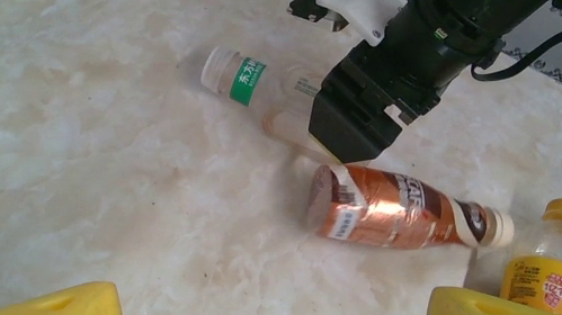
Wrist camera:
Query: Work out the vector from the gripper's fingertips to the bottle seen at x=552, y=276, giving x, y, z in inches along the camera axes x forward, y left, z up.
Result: (8.6, -7.9, -2.3)
